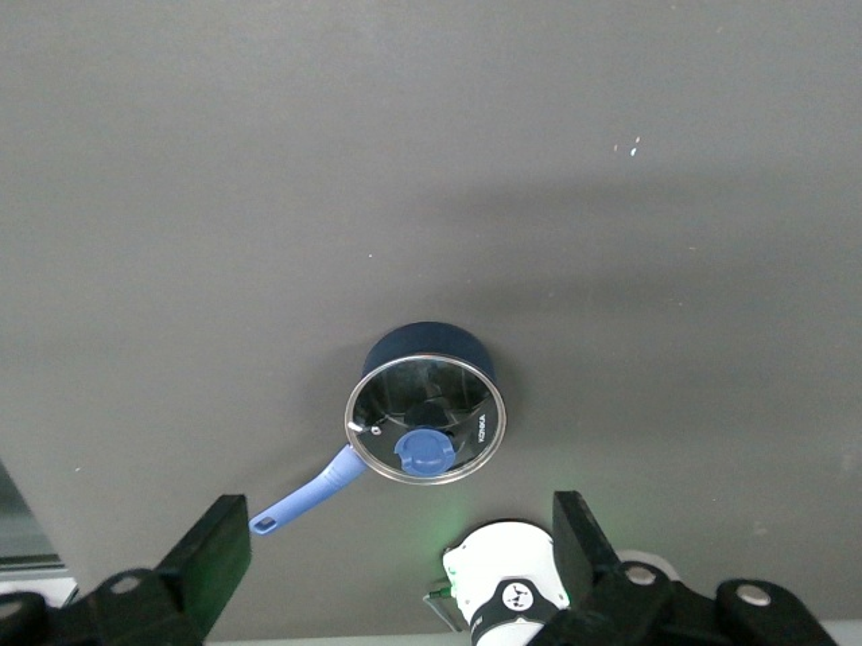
1. From fingertips to the blue saucepan, what's the distance? No need to be exact.
That's about 0.39 metres.
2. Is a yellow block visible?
Nope
